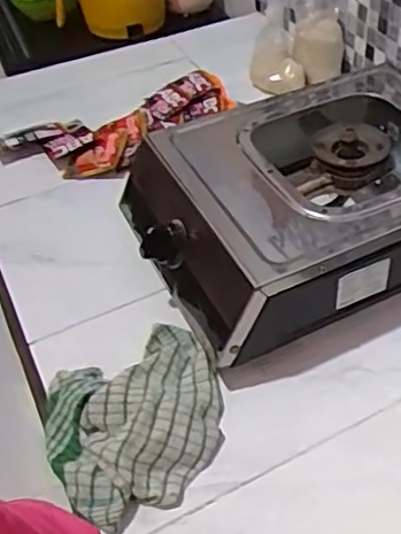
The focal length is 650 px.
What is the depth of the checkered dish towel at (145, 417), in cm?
57.4
